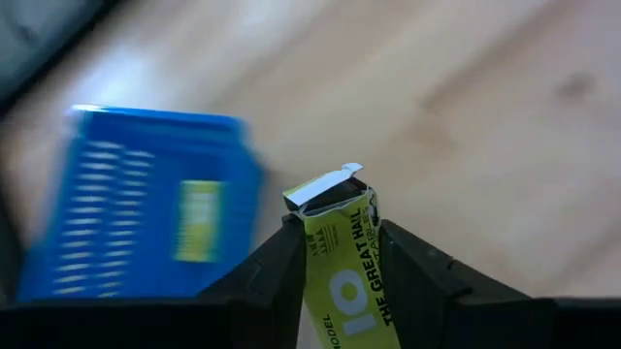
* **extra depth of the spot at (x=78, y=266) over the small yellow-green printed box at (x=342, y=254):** 9 cm
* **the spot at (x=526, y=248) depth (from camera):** 17 cm
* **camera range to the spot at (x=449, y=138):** 19 cm
